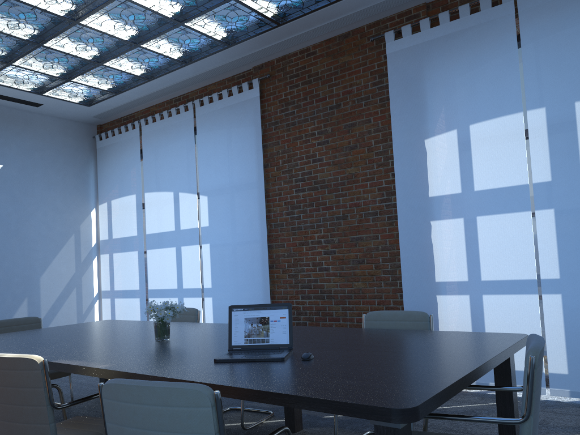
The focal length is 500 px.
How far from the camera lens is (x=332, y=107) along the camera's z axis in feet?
19.6

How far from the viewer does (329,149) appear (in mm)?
5985

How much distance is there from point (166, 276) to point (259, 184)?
2243mm

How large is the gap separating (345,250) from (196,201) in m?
2.55

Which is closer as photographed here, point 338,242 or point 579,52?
point 579,52

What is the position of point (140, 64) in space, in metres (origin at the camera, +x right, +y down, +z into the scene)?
(-1.93, -2.24, 6.48)

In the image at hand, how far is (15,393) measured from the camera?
8.70 feet

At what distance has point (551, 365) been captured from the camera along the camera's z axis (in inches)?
175

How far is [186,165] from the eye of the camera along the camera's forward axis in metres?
7.40

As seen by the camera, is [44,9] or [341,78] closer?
[44,9]

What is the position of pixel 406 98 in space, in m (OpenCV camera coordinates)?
(1.24, -1.47, 5.31)

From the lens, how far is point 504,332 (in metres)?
4.70

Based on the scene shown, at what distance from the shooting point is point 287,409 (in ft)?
13.1

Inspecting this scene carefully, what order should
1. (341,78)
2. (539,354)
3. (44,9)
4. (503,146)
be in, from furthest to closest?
(341,78) > (44,9) > (503,146) > (539,354)

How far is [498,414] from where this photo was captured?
9.93ft

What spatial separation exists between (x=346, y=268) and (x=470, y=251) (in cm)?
146

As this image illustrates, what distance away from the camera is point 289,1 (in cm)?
515

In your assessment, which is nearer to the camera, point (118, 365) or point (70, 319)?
point (118, 365)

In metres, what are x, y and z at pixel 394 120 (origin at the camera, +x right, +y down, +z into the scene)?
(1.12, -1.25, 5.40)

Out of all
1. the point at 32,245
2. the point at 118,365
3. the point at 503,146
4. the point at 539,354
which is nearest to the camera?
the point at 539,354

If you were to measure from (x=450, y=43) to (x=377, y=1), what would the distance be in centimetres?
88

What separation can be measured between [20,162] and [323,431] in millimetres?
6518

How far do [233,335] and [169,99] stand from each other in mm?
5748
